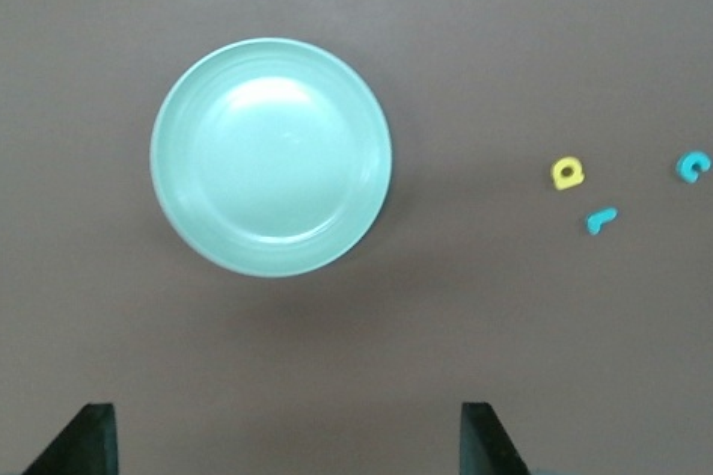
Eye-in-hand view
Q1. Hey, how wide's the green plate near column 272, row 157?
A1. Around 20.0cm, I'd say.

